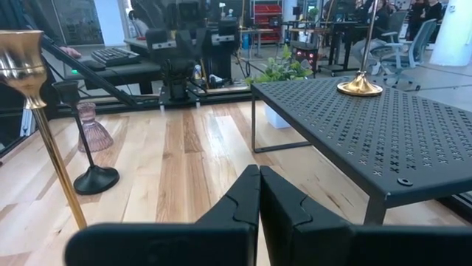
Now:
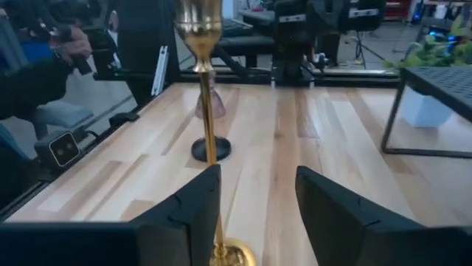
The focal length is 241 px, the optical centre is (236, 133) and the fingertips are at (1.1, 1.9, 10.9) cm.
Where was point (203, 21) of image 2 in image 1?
[22, 66]
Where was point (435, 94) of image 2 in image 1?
[267, 102]
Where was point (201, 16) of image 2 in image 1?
[20, 63]
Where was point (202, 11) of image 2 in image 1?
[20, 58]
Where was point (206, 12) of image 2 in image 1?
[24, 59]
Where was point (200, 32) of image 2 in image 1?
[21, 76]
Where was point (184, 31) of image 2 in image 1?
[3, 76]
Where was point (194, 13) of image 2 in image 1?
[10, 61]
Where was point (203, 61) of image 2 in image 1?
[33, 99]
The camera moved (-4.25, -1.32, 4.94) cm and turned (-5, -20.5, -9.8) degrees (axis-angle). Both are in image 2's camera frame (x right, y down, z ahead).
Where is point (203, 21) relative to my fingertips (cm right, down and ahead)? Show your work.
Same point in image 1: (22, 66)
Lens distortion: small
Without the rotation = (22, 66) rotated by (5, 20.5, 9.8) degrees = (152, 35)
Parallax in x = 152 - 203 = -51 px
Pixels from centre = 152 - 236 = -84 px
Depth = (focal length * move right - pixels from centre * move ahead) / parallax = (241 * (-4.25) - (-84) * 4.94) / (-51) = (-1024.25 - (-414.96)) / (-51) = -609.29 / (-51) = 11.9 cm
Right of the camera = (x - centre x) * depth / focal length = (203 - 236) * 11.9 / 241 = -1.6 cm
Down from the camera = (y - centre y) * depth / focal length = (21 - 133) * 11.9 / 241 = -5.5 cm
Offset = (right, down, depth) - fingertips = (-1.6, -5.5, 11.9) - (1.1, 1.9, 10.9) = (-2.7, -7.4, 1.0) cm
Would the fingertips close on that exact spot? no
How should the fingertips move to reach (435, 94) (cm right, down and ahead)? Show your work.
Same point in image 1: (267, 102)
Lens distortion: small
Without the rotation = (267, 102) rotated by (5, 20.5, 9.8) degrees = (372, 90)
Parallax in x = 372 - 435 = -63 px
Pixels from centre = 372 - 236 = 136 px
Depth = (focal length * move right - pixels from centre * move ahead) / parallax = (241 * (-4.25) - 136 * 4.94) / (-63) = (-1024.25 - 671.84) / (-63) = -1696.09 / (-63) = 26.9 cm
Right of the camera: about 22.5 cm
Down from the camera: about -4.4 cm
Offset = (right, down, depth) - fingertips = (22.5, -4.4, 26.9) - (1.1, 1.9, 10.9) = (21.4, -6.3, 16.0) cm
Would the fingertips close on that exact spot? no
